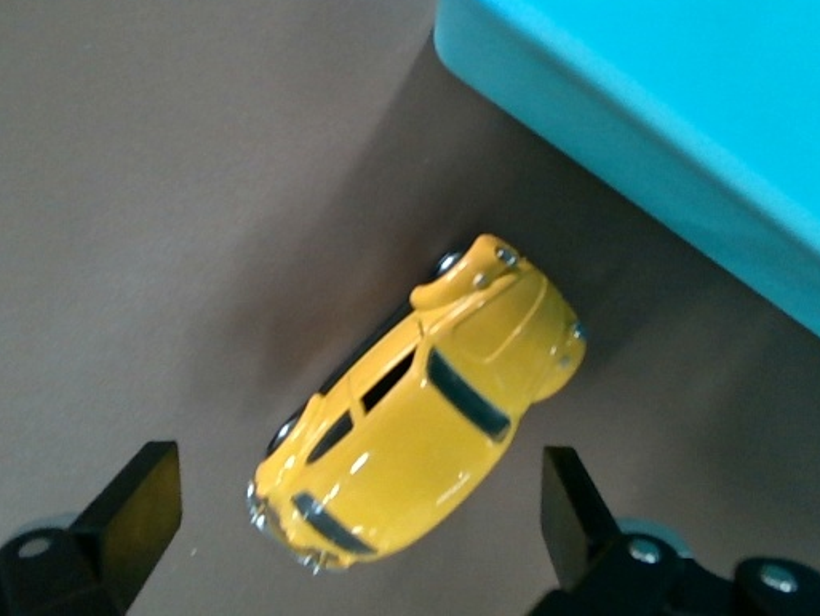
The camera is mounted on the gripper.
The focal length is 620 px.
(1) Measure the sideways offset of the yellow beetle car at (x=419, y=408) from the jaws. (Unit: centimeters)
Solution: right: 1.4
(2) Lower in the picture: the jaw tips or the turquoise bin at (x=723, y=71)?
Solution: the jaw tips
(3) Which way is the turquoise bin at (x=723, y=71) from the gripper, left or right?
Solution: right
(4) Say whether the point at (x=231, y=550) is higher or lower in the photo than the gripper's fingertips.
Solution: lower
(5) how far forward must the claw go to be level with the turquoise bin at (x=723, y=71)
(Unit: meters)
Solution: 0.032
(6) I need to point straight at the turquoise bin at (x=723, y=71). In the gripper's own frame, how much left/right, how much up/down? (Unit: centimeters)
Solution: right: 10.6; up: 10.6
